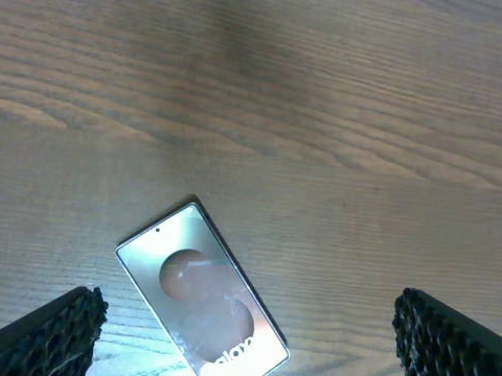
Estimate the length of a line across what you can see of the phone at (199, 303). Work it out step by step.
Real span ≈ 8.0 cm
Endpoints: (163, 326), (245, 276)
Span in pixels = sqrt((245 - 163)^2 + (326 - 276)^2) = 96 px
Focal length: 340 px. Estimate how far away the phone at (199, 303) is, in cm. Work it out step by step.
Distance = focal length * real span / span in pixels = 340 * 8.0 / 96 = 28.3 cm
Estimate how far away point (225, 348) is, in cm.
29.3
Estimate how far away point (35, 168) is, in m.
0.27
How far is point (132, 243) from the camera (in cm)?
27.6
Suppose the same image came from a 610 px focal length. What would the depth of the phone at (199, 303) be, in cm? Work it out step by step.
Distance = focal length * real span / span in pixels = 610 * 8.0 / 96 = 50.8 cm
